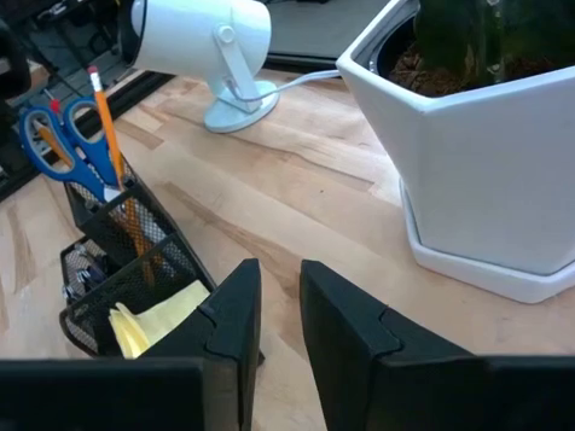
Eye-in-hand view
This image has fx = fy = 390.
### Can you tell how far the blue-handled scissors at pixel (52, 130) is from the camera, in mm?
297

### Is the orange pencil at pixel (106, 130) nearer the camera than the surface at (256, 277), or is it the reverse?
surface at (256, 277)

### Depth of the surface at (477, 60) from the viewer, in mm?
174

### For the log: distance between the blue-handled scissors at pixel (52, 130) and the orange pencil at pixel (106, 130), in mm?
44

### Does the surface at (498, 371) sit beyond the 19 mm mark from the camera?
Yes

